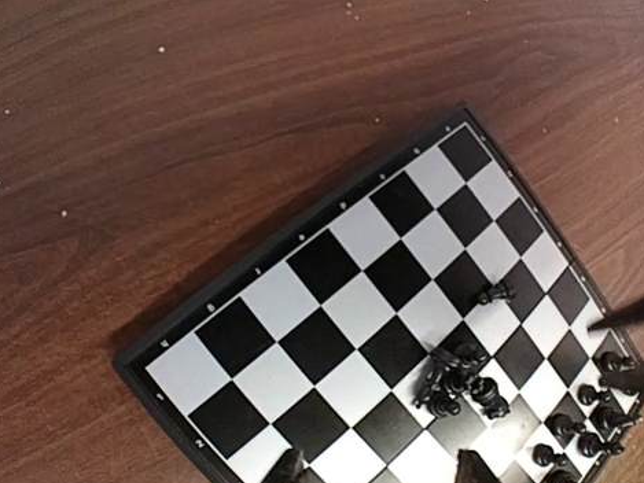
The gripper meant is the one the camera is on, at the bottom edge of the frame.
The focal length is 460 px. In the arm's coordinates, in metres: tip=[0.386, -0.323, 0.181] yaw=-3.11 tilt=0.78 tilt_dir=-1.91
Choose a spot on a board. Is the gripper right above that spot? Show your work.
Board: at (300, 351)
Going straight down, the gripper lands at: (285, 407)
Offset right in the image ≈ 0.007 m
Offset up in the image ≈ 0.031 m
Image right, in the arm's axes = (cos(yaw), sin(yaw)) = (cos(-3.11), sin(-3.11)) = (-1.000, -0.032)
Image up, in the arm's axes = (-sin(yaw), cos(yaw)) = (0.032, -1.000)
Move = offset right · image right + offset up · image up = 0.007 · (-1.000, -0.032) + 0.031 · (0.032, -1.000) = (-0.006, -0.031) m
New position = tip + move = (0.386, -0.323) + (-0.006, -0.031) = (0.380, -0.354) m
Distance to move = √((-0.006)² + (-0.031)²) = 0.032 m
Lined up (within 0.02 m)? 0.032 ≥ 0.02, so no
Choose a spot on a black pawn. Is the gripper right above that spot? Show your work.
Black pawn: at (544, 454)
Going straight down, the gripper lands at: (285, 407)
Offset right in the image ≈ 0.169 m
Offset up in the image ≈ -0.040 m
Image right, in the arm's axes = (cos(yaw), sin(yaw)) = (cos(-3.11), sin(-3.11)) = (-1.000, -0.032)
Image up, in the arm's axes = (-sin(yaw), cos(yaw)) = (0.032, -1.000)
Move = offset right · image right + offset up · image up = 0.169 · (-1.000, -0.032) + (-0.040) · (0.032, -1.000) = (-0.170, 0.035) m
New position = tip + move = (0.386, -0.323) + (-0.170, 0.035) = (0.216, -0.288) m
Distance to move = √((-0.170)² + 0.035²) = 0.174 m
Lined up (within 0.02 m)? 0.174 ≥ 0.02, so no
